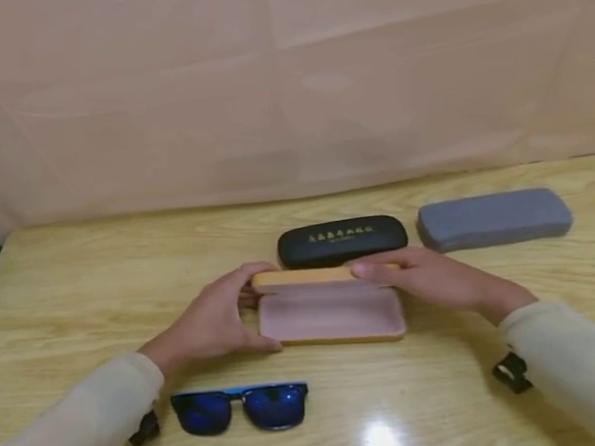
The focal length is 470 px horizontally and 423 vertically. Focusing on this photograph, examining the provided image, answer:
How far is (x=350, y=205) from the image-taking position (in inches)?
26.86

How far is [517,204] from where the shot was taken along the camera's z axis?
611 mm

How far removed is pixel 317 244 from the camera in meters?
0.601

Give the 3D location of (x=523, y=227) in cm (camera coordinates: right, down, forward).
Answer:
(25.6, 0.4, 59.4)

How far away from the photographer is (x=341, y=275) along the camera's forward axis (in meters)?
0.507

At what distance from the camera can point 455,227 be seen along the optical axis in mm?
594

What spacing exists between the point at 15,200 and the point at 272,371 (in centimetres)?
45.1

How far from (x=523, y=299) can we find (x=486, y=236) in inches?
5.65

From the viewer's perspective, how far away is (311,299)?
1.874 ft

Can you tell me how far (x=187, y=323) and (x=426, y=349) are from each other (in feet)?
0.837

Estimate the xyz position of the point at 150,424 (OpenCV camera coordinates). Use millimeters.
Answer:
(-142, 218, 447)

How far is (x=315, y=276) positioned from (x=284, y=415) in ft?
0.515

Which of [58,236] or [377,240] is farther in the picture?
[58,236]

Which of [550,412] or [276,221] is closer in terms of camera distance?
[550,412]

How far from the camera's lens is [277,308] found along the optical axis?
22.44 inches

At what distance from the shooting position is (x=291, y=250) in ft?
1.976

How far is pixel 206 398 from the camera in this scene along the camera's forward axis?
48.9 centimetres

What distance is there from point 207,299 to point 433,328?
0.251 metres

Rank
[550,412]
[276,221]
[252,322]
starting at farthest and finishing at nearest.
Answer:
[276,221] → [252,322] → [550,412]

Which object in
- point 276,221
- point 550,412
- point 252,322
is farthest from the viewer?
point 276,221

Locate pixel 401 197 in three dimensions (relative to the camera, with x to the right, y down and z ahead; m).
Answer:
(0.142, -0.041, 0.684)

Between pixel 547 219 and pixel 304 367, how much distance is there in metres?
0.338
